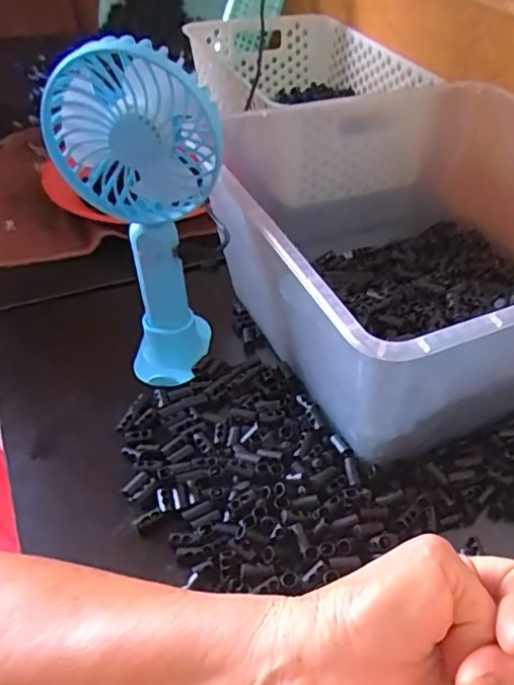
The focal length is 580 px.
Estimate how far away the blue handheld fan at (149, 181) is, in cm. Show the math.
Endpoints: (83, 45), (206, 355)
Actual span ~ 22.1 cm
Apparent span = sqrt((206 - 83)**2 + (355 - 45)**2) = 334 px
Depth = focal length * actual span / apparent span = 580 * 22.1 / 334 = 38.4 cm
